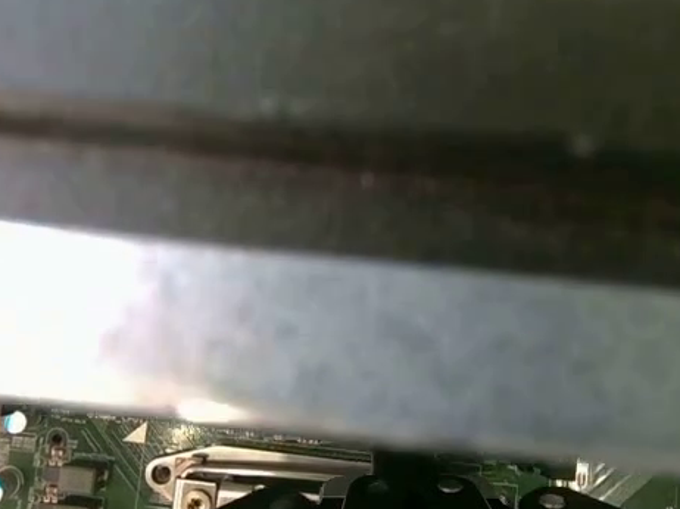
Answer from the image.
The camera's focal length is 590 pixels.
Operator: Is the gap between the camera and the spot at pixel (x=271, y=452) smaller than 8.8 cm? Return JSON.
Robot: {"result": false}
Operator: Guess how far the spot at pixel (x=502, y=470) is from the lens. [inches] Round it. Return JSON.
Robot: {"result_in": 7}
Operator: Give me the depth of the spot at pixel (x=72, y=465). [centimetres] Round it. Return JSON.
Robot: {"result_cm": 17}
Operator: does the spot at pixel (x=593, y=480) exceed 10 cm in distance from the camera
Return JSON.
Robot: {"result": true}
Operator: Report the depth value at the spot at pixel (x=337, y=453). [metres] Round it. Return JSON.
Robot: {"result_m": 0.17}
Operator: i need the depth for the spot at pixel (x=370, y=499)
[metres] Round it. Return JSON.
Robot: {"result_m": 0.11}
